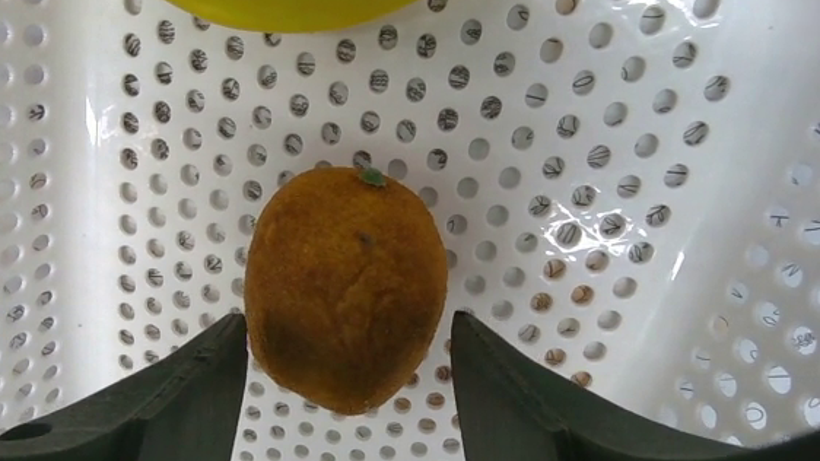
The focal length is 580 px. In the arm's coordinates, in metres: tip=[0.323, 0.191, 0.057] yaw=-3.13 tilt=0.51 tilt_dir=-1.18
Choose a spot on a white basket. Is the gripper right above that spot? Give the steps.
White basket: at (597, 108)
Spot straight below the gripper: (348, 326)
Gap right in the image ~ 0.059 m
Gap up in the image ~ 0.052 m
Image right, in the arm's axes = (cos(yaw), sin(yaw)) = (cos(-3.13), sin(-3.13)) = (-1.000, -0.012)
Image up, in the arm's axes = (-sin(yaw), cos(yaw)) = (0.012, -1.000)
Move = gap right * image right + gap up * image up = 0.059 * (-1.000, -0.012) + 0.052 * (0.012, -1.000) = (-0.058, -0.053) m
Goal = tip + move = (0.323, 0.191) + (-0.058, -0.053) = (0.265, 0.138) m
Distance to move = sqrt((-0.058)**2 + (-0.053)**2) = 0.079 m
Lined up (within 0.02 m)? 0.079 >= 0.02, so no
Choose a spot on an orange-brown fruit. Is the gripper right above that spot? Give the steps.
Orange-brown fruit: at (347, 257)
Spot straight below the gripper: (348, 326)
Gap right in the image ~ 0.002 m
Gap up in the image ~ 0.026 m
Image right, in the arm's axes = (cos(yaw), sin(yaw)) = (cos(-3.13), sin(-3.13)) = (-1.000, -0.012)
Image up, in the arm's axes = (-sin(yaw), cos(yaw)) = (0.012, -1.000)
Move = gap right * image right + gap up * image up = 0.002 * (-1.000, -0.012) + 0.026 * (0.012, -1.000) = (-0.002, -0.026) m
Goal = tip + move = (0.323, 0.191) + (-0.002, -0.026) = (0.321, 0.165) m
Distance to move = sqrt((-0.002)**2 + (-0.026)**2) = 0.026 m
Lined up (within 0.02 m)? 0.026 >= 0.02, so no
